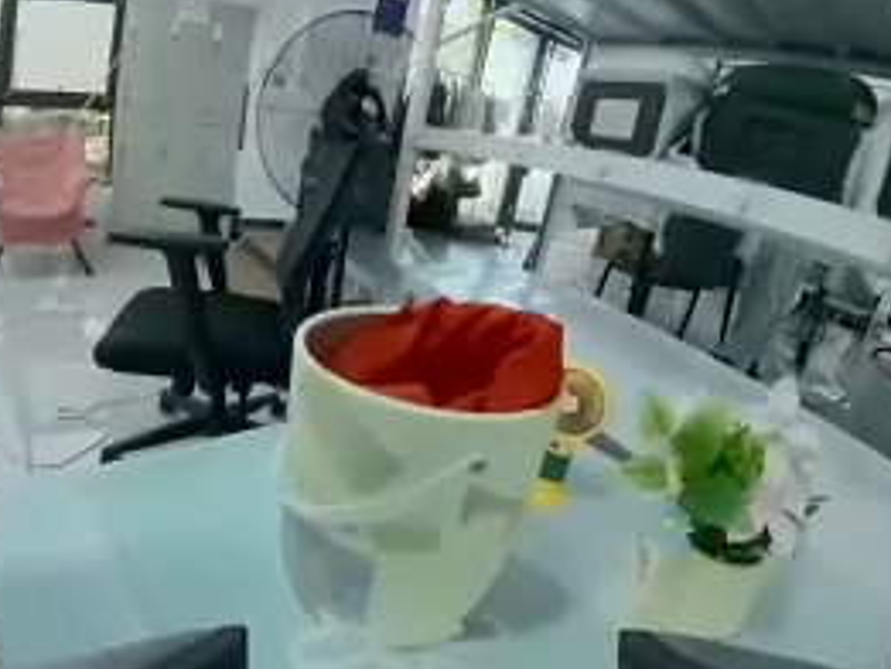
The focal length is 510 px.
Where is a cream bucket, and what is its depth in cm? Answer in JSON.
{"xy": [421, 489], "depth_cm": 26.7}
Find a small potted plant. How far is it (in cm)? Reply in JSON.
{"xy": [732, 479], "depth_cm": 34.0}
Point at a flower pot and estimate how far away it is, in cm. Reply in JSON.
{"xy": [687, 592], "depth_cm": 36.9}
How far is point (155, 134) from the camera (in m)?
3.131
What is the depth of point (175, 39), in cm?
291.0
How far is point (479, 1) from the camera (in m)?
4.394
